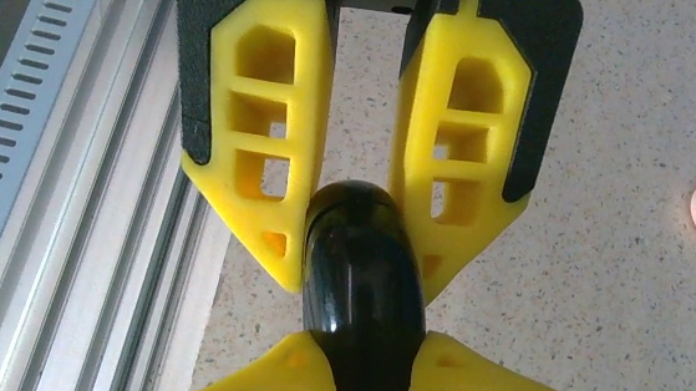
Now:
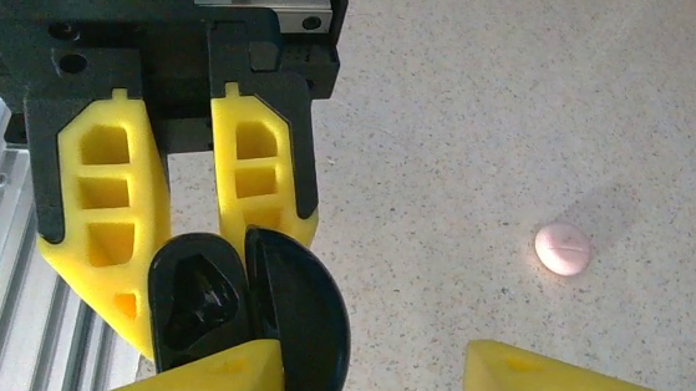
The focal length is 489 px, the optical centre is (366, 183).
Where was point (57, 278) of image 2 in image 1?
[169, 106]
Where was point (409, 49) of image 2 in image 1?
out of view
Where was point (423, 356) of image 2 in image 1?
[530, 286]
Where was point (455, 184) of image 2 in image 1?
[615, 104]
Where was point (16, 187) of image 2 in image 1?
out of view
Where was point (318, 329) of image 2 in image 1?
moved
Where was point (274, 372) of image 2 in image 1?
on the gripper
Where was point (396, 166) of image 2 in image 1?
hidden
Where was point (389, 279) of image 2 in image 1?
hidden
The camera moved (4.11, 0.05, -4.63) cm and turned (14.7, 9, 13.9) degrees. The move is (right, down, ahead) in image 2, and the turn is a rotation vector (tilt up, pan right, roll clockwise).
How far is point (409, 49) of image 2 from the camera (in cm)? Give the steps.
In image 1: out of view, so can't triangulate
Estimated depth: about 53.7 cm
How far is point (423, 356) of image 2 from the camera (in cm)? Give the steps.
In image 1: (530, 286)
Lens distortion: small
Without the rotation = (530, 286) rotated by (-14.7, -9, -13.9) degrees = (494, 382)
Disparity in x = 494 - 423 = 71 px
Pixels from centre = 494 - 366 = 128 px
Depth = (focal length * move right - pixels from centre * move ahead) / disparity = (489 * 4.11 - 128 * (-4.63)) / 71 = (2009.79 - (-592.64)) / 71 = 2602.43 / 71 = 36.7 cm
